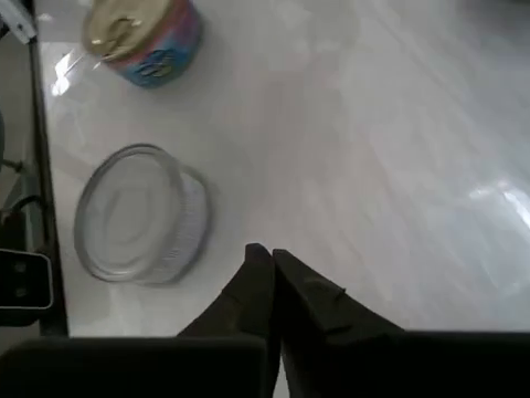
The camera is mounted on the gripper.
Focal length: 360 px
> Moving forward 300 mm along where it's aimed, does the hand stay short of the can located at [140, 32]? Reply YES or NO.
NO.
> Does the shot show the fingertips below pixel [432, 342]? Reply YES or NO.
NO.
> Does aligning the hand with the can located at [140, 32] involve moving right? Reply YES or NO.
NO.
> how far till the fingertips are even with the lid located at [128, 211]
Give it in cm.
9.9 cm.
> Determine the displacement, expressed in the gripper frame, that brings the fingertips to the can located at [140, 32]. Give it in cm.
Left 7.7 cm; up 7.8 cm; forward 17.6 cm.
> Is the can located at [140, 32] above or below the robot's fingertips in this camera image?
Above.
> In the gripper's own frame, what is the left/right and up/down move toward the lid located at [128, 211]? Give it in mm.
Left 74 mm; down 24 mm.
